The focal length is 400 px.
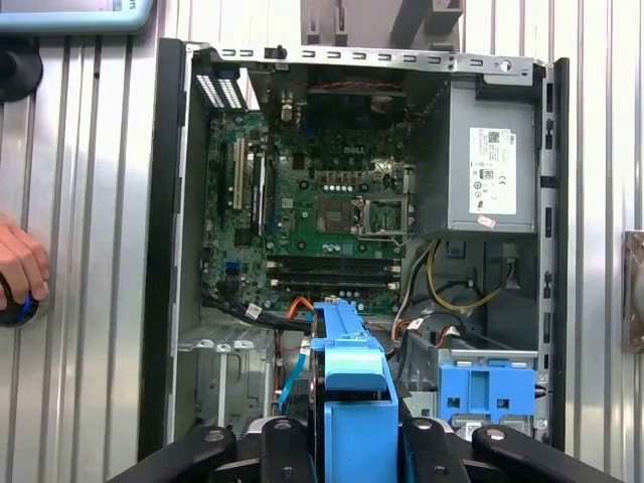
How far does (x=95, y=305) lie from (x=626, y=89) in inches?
29.66

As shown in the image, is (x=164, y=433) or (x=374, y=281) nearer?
(x=164, y=433)

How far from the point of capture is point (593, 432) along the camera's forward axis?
51.2 cm

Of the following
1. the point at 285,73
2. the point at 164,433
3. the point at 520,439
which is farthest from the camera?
the point at 285,73

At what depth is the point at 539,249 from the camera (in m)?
0.35

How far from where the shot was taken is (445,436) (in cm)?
10.8

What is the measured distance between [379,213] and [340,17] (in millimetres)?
250

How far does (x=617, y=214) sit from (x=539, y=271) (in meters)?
0.28

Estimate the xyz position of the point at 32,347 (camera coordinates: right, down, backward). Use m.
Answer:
(-0.361, 0.128, -0.497)

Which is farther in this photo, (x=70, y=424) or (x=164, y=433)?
(x=70, y=424)

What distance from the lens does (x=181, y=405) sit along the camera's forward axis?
40.2 cm

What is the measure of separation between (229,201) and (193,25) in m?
0.25

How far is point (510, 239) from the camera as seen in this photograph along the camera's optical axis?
39.8 centimetres

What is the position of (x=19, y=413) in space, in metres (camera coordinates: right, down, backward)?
(-0.374, 0.209, -0.493)

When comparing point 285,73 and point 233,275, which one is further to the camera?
point 233,275

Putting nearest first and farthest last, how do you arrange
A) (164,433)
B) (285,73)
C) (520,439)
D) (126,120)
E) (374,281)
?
(520,439), (164,433), (285,73), (374,281), (126,120)

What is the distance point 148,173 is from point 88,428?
329 millimetres

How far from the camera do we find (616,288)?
519mm

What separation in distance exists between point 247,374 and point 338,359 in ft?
1.33

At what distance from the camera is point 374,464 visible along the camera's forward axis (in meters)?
0.11

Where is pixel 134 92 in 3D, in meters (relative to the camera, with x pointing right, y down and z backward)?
(-0.240, -0.200, -0.514)

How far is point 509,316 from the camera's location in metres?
0.41

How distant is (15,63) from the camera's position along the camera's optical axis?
1.639 feet
